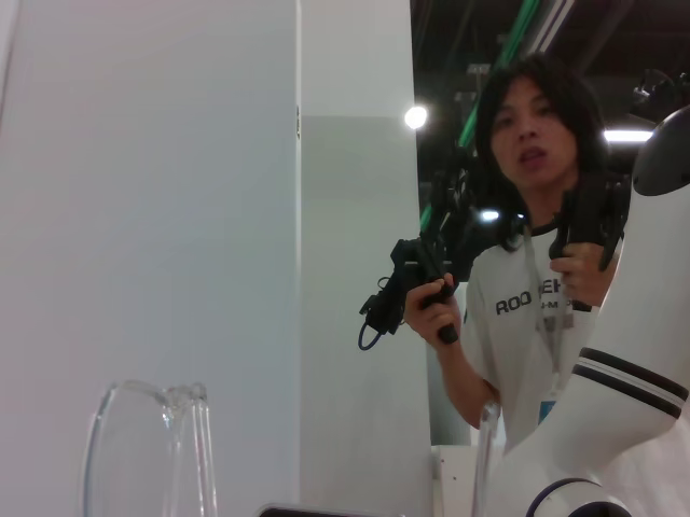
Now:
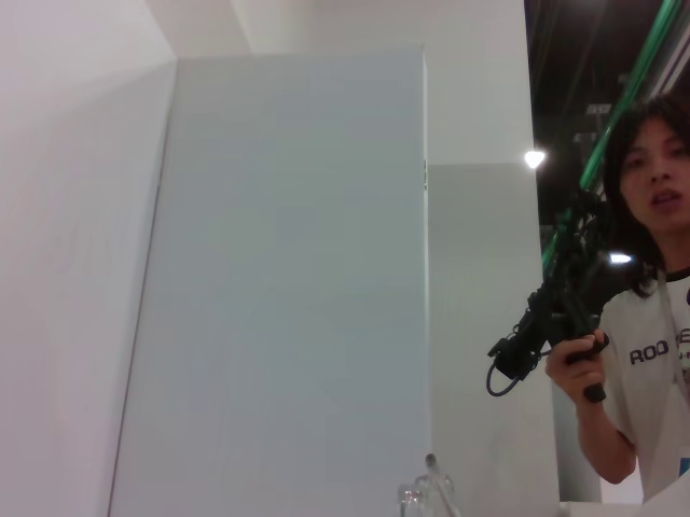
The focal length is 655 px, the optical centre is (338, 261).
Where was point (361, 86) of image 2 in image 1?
[230, 23]
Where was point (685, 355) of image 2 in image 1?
[546, 305]
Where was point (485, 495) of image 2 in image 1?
[362, 445]
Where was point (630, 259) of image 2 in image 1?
[499, 215]
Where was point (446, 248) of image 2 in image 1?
[328, 202]
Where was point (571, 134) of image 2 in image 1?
[453, 92]
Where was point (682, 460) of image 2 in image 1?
[542, 403]
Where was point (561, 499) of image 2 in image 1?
[432, 443]
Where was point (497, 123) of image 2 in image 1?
[379, 76]
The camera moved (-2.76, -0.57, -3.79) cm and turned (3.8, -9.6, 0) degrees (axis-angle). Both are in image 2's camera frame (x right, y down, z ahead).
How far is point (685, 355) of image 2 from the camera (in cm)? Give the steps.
In image 1: (546, 305)
Lens distortion: small
With the camera's turn undone = (546, 305) rotated by (-3.8, 9.6, 0) degrees = (677, 354)
Shift in x = 677 - 685 = -8 px, too small to triangulate
Depth by eye ≈ 105.4 cm
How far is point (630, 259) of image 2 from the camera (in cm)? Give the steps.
In image 1: (499, 215)
Lens distortion: small
With the camera's turn undone = (499, 215) rotated by (-3.8, 9.6, 0) degrees = (621, 257)
Shift in x = 621 - 630 = -9 px, too small to triangulate
Depth by eye ≈ 122.4 cm
